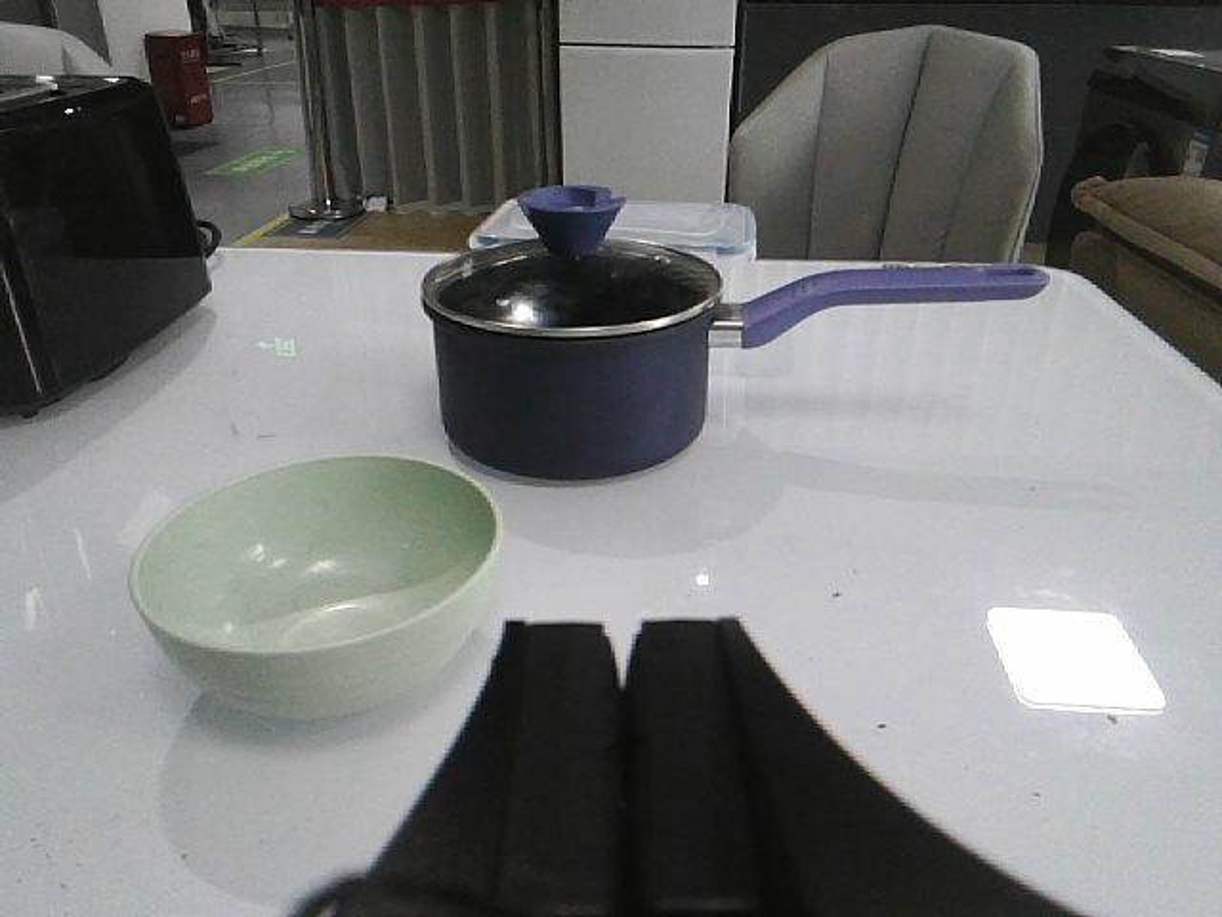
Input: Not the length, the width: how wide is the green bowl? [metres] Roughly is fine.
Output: 0.13 meters
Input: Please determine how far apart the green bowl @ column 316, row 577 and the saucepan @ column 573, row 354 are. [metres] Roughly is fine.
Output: 0.17 meters
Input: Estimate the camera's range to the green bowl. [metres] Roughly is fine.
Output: 0.45 meters
